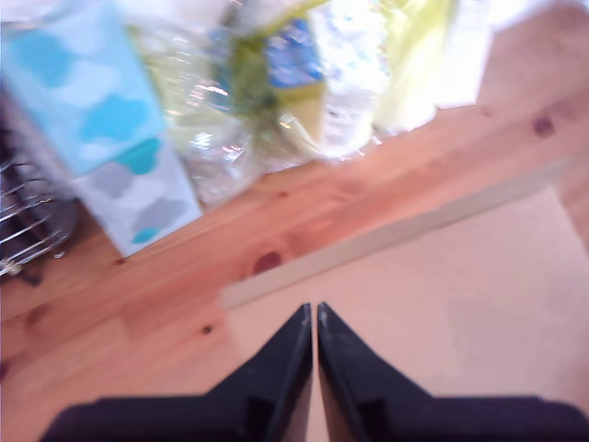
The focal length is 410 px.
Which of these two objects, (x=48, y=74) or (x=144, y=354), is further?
(x=144, y=354)

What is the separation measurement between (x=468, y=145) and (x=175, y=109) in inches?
14.14

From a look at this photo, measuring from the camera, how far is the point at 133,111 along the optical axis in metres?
0.378

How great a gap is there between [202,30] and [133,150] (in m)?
0.140

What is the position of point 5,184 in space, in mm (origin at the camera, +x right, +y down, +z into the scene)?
(-281, -40, 398)

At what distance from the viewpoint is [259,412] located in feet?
0.208

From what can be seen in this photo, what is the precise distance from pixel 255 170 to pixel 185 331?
20.9 cm

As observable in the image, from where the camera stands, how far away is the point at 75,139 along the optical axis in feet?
1.163

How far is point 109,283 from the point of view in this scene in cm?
44.9

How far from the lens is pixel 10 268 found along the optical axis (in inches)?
17.57

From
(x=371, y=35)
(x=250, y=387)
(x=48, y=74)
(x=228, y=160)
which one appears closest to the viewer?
(x=250, y=387)

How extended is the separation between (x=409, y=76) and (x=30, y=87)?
40.7cm

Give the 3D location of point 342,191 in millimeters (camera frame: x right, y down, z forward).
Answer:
(51, -42, 503)

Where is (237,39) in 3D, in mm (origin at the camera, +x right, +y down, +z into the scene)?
(-61, -182, 407)

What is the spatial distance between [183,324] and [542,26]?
2.400ft

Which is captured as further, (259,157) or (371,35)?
(259,157)

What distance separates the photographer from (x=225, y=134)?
18.81 inches

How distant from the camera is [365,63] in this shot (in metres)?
0.440

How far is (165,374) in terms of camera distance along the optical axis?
1.246 feet

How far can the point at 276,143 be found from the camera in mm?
512

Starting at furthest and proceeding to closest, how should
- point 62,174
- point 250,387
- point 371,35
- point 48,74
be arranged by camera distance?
point 371,35 > point 62,174 > point 48,74 > point 250,387

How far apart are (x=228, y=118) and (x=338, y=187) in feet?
0.499

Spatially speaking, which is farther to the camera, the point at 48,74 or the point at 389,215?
the point at 389,215
